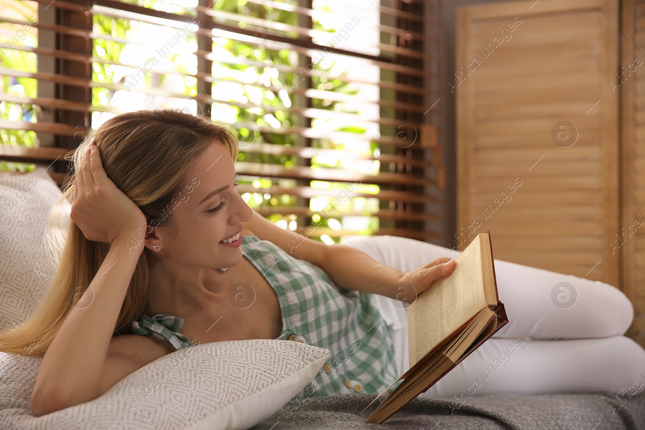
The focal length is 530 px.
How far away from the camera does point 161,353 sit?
929 mm

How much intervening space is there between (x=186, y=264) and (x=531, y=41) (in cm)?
204

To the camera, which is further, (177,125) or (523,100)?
(523,100)

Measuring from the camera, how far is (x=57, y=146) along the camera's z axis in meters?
1.54

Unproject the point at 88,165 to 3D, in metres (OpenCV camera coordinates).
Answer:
(-0.40, -0.09, 0.91)

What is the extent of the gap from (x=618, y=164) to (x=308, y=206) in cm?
137

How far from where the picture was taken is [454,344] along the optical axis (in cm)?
71

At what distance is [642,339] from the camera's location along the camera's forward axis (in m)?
2.21

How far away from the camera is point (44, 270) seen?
100 cm

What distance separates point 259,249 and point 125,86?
75 centimetres

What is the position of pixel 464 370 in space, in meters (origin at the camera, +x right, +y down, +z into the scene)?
(0.34, 0.37, 1.26)

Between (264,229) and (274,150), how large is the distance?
2.32ft

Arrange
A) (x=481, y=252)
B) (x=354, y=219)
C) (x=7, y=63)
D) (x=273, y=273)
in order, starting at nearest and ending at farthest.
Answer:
(x=481, y=252) < (x=273, y=273) < (x=7, y=63) < (x=354, y=219)

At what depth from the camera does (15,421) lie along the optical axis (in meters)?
0.66

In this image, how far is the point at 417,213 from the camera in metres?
2.47

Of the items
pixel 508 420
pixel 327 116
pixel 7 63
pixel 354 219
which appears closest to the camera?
pixel 508 420

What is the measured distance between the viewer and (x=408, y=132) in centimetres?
248

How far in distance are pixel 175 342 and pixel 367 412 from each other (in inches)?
14.4

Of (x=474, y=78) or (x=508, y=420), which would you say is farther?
(x=474, y=78)

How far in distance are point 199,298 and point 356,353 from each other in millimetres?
378

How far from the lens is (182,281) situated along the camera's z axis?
1035 mm

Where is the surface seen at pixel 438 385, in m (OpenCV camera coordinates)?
(0.28, 0.41, 1.26)

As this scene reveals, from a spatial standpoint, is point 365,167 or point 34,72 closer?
point 34,72
